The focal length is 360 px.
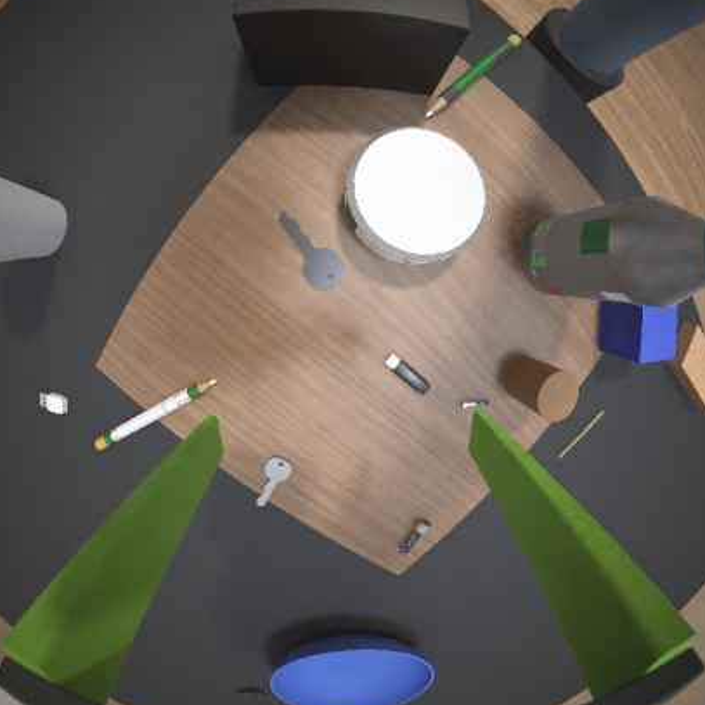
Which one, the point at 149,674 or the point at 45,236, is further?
the point at 149,674

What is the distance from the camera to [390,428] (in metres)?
0.25

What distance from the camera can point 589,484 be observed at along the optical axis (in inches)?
10.86

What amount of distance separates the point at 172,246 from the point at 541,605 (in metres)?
0.52

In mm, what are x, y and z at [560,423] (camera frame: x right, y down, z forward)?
(174, 57, 260)

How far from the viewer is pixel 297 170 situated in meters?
0.21

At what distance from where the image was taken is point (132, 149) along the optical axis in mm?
198

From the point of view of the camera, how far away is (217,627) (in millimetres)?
281

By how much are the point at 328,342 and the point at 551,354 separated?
0.560ft

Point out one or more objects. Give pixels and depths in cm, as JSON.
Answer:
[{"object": "cylinder", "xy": [541, 387], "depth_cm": 19.9}, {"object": "bottle", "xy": [636, 253], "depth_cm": 12.2}, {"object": "pencil", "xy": [153, 414], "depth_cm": 22.6}, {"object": "plug", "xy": [407, 375], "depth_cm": 23.5}, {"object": "key", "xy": [316, 258], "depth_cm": 22.1}, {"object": "bolt", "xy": [414, 534], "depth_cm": 25.8}]

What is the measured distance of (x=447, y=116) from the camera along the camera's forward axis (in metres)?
0.21

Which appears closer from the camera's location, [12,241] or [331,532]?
[12,241]

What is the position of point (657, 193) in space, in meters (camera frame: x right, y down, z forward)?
(1.045, -0.564, 0.826)

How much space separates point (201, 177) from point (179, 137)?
40 mm

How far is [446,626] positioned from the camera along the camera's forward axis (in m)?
0.30

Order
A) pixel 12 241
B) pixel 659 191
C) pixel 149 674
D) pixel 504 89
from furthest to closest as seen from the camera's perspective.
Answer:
pixel 659 191 > pixel 149 674 > pixel 504 89 > pixel 12 241

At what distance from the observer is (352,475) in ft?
0.83

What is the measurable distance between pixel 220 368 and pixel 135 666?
0.49m
